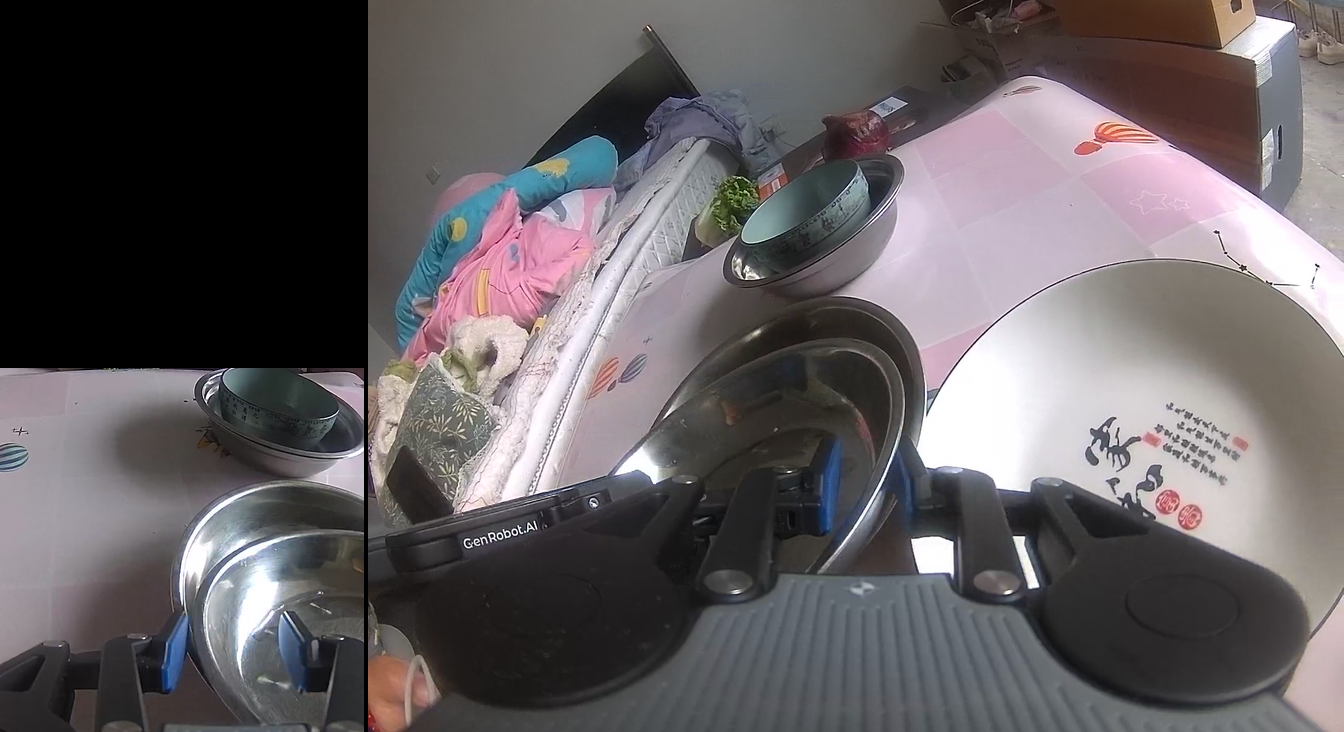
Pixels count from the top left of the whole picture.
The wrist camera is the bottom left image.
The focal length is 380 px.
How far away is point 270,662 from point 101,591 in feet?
0.38

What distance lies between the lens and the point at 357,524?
24.4 cm

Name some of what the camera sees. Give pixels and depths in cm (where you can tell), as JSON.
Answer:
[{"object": "teal bowl", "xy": [277, 403]}, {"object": "steel plate", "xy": [333, 592], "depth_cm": 19.2}, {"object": "pink table", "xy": [53, 515], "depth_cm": 26.9}, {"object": "steel bowl", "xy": [333, 449]}]

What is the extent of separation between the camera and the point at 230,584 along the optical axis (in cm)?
17.3

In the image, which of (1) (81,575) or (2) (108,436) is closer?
(1) (81,575)

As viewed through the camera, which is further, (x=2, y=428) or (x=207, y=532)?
(x=2, y=428)

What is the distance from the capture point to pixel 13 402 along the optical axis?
0.37 meters

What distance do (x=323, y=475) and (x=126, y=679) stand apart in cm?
31.5

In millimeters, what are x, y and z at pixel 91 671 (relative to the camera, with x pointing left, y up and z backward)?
(24, -31, -92)

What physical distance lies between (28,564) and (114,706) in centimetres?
19.1

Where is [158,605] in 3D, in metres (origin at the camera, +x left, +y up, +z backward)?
(0.015, -0.033, -0.231)

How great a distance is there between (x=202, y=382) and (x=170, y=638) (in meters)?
0.29

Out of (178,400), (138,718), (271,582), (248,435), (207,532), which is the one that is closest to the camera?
(138,718)

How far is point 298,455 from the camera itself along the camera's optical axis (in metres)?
0.28

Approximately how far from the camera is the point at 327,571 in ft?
0.63

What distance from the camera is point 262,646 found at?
168 mm

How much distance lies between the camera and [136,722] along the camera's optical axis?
6.5cm

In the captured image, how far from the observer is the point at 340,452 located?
0.28m
